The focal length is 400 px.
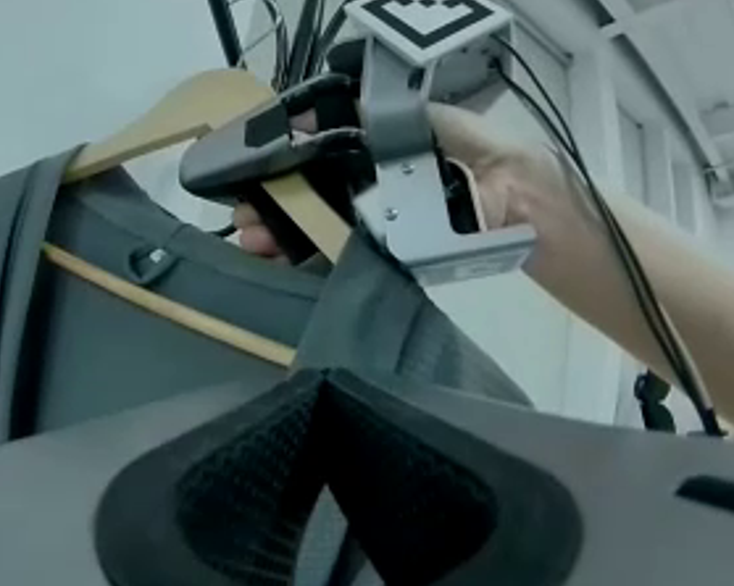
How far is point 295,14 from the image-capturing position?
2.635 feet

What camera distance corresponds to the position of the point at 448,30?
16.1 cm

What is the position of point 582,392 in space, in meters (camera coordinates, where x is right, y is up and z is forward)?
(0.881, -0.438, 1.601)

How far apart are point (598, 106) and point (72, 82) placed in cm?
197.8

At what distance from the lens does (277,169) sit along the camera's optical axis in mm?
187

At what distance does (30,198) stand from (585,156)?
1.951 m

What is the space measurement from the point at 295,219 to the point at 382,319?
2.64 inches

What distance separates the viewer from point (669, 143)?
2.209m

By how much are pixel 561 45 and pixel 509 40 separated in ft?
6.391

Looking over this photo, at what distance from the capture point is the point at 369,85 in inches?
6.38

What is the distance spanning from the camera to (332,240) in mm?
193

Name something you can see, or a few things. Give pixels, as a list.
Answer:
- garment (69, 306)
- hanger (169, 122)

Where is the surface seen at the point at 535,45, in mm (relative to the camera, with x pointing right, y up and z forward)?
(796, 1065, 1502)

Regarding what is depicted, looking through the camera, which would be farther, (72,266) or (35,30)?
(35,30)

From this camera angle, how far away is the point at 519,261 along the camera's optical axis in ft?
0.588

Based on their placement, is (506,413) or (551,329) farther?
(551,329)

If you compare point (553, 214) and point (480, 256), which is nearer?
point (480, 256)

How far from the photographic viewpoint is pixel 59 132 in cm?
43.2
